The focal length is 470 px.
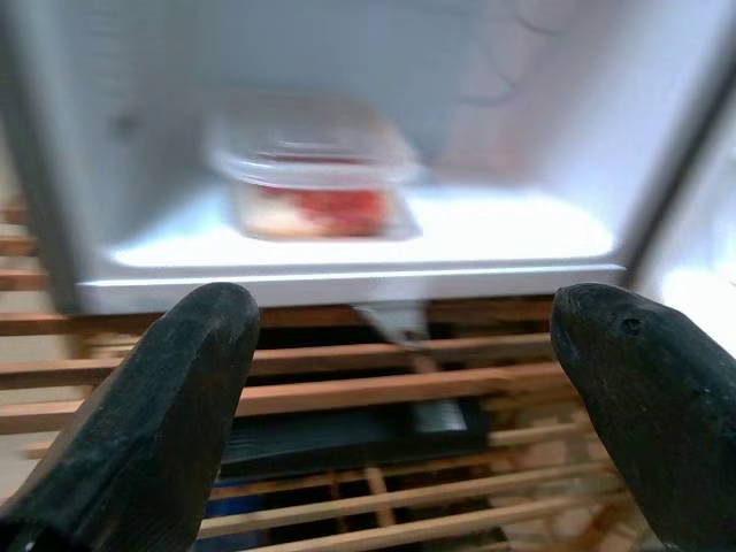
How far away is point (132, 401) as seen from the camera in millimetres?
59

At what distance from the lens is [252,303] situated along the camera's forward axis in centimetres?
9.7

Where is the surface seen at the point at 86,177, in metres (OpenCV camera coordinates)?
(-0.147, -0.048, 0.240)

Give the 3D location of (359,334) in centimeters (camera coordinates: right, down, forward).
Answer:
(-0.6, 4.4, 31.4)

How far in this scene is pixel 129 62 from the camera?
29.2 centimetres

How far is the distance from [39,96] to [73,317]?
0.406 ft

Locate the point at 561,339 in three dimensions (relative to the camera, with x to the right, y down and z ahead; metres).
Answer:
(0.041, 0.015, 0.098)

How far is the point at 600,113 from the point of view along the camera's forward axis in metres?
0.359

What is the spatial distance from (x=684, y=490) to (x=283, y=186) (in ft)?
0.894

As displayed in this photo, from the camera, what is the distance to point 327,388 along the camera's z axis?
0.286 m

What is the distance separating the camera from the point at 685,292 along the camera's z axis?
29.9 cm

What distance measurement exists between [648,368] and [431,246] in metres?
0.268

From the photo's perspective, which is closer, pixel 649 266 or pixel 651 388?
pixel 651 388

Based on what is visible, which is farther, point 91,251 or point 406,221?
point 406,221

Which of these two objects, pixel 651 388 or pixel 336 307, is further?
pixel 336 307

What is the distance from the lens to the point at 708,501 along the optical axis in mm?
63

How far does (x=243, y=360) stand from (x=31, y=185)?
0.192 meters

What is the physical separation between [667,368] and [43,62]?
24.3cm

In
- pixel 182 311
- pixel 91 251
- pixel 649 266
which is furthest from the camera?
pixel 649 266

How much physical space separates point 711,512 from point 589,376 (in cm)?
2.8

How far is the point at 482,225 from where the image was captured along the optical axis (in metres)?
0.380

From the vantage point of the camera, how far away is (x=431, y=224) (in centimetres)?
36.8

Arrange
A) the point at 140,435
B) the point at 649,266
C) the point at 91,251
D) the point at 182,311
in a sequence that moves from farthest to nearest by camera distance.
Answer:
the point at 649,266, the point at 91,251, the point at 182,311, the point at 140,435
